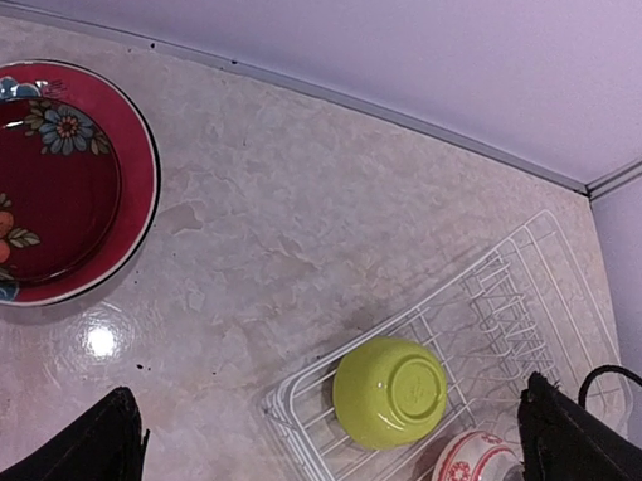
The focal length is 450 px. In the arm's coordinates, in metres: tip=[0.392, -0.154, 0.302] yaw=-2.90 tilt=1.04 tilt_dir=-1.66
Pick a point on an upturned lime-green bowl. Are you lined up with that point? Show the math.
Upturned lime-green bowl: at (392, 392)
Spot straight below the gripper: (159, 410)
Gap right in the picture ≈ 0.175 m
Gap up in the picture ≈ 0.018 m
Picture right, in the arm's axes = (cos(yaw), sin(yaw)) = (cos(-2.90), sin(-2.90)) = (-0.971, -0.239)
Picture up, in the arm's axes = (-sin(yaw), cos(yaw)) = (0.239, -0.971)
Move = gap right * picture right + gap up * picture up = 0.175 * (-0.971, -0.239) + 0.018 * (0.239, -0.971) = (-0.166, -0.059) m
Target = tip + move = (0.392, -0.154) + (-0.166, -0.059) = (0.226, -0.213) m
Length of the move = sqrt((-0.166)^2 + (-0.059)^2) = 0.176 m
Lined up (within 0.02 m)? 0.176 >= 0.02, so no
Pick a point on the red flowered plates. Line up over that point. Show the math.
Red flowered plates: at (45, 180)
Spot straight below the gripper: (159, 410)
Gap right in the picture ≈ -0.120 m
Gap up in the picture ≈ 0.158 m
Picture right, in the arm's axes = (cos(yaw), sin(yaw)) = (cos(-2.90), sin(-2.90)) = (-0.971, -0.239)
Picture up, in the arm's axes = (-sin(yaw), cos(yaw)) = (0.239, -0.971)
Move = gap right * picture right + gap up * picture up = -0.120 * (-0.971, -0.239) + 0.158 * (0.239, -0.971) = (0.154, -0.125) m
Target = tip + move = (0.392, -0.154) + (0.154, -0.125) = (0.546, -0.279) m
Length of the move = sqrt(0.154^2 + (-0.125)^2) = 0.198 m
Lined up before the move (within 0.02 m)? 0.198 >= 0.02, so no
